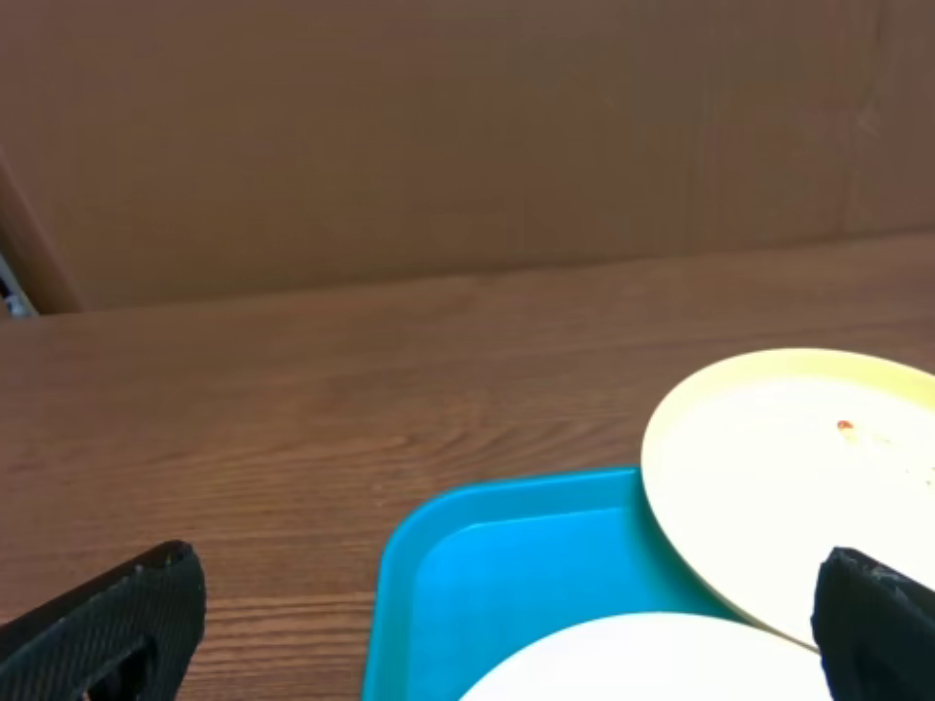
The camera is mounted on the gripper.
(1) Tell me the sideways offset of the yellow-green plate at <869, 487> relative to the end effector. (in cm)
Solution: Right 17.8 cm.
(2) In this picture, how far from the camera is the tray at <507, 565>? (in cm)
Solution: 30.3 cm.
(3) How far does the TCP still need to travel forward to reach the level of the yellow-green plate at <869, 487>? (in cm)
Solution: 17.8 cm.
